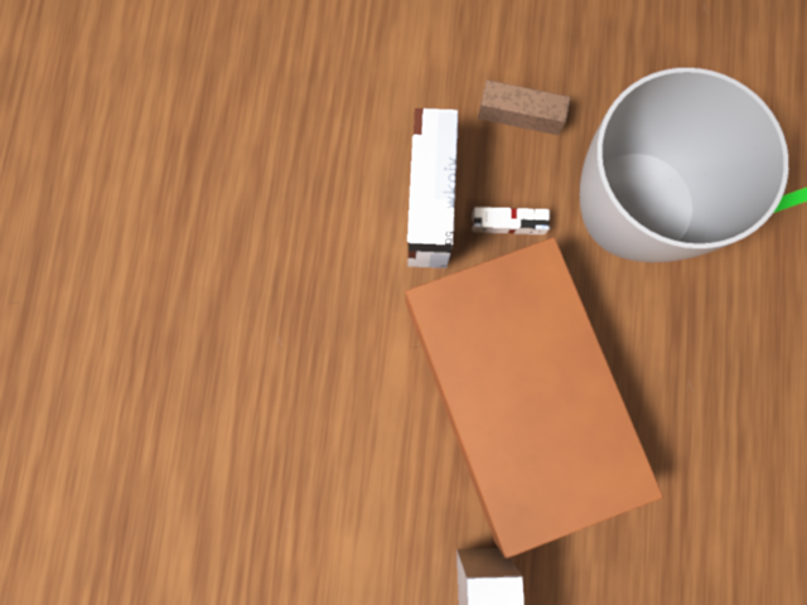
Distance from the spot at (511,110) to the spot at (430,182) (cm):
11.4 cm
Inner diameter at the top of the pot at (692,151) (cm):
11.7 cm
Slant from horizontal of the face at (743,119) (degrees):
87 deg
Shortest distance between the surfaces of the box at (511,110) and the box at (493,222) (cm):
7.0 cm
